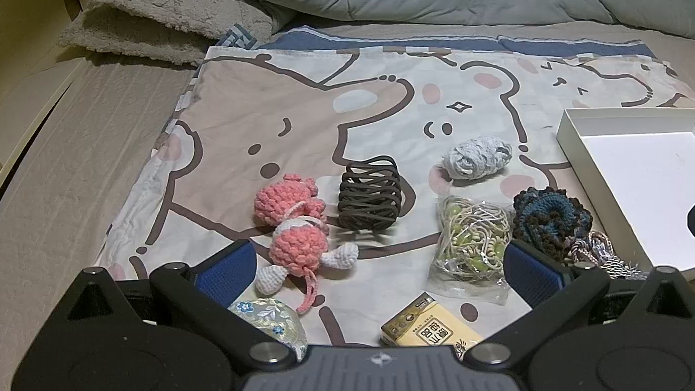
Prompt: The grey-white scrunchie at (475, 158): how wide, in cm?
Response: 4.8 centimetres

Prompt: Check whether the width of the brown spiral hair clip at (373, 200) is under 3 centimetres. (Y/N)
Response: N

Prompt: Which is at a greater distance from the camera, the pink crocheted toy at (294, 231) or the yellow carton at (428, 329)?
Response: the pink crocheted toy

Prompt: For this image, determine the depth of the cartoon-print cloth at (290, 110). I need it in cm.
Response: 53.6 centimetres

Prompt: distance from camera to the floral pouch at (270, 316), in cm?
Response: 28.8 centimetres

